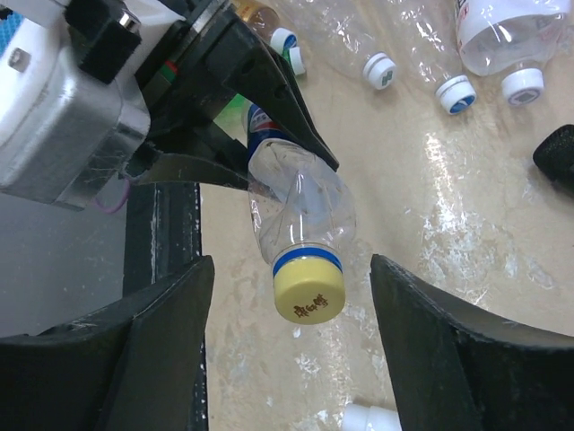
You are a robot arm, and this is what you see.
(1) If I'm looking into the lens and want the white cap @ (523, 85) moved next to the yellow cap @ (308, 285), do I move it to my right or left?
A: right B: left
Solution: A
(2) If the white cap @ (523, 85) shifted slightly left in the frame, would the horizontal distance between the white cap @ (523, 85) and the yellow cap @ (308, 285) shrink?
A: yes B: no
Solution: A
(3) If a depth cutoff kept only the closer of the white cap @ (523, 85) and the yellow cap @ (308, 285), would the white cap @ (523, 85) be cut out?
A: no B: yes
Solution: B
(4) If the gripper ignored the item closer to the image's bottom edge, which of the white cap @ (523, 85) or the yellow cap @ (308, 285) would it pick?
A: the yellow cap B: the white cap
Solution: B
